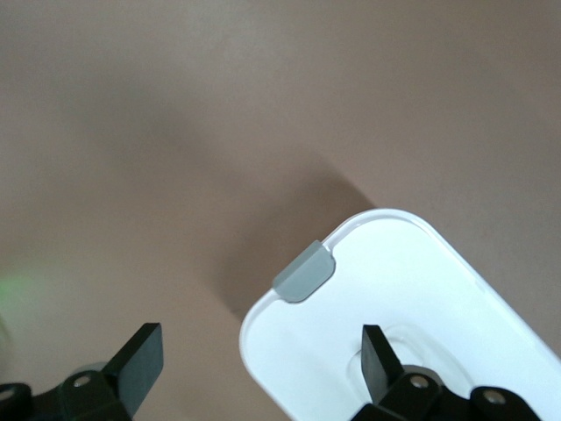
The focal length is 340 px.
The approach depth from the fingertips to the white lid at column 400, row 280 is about 158 mm.
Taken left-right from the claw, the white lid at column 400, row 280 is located 121 mm right.
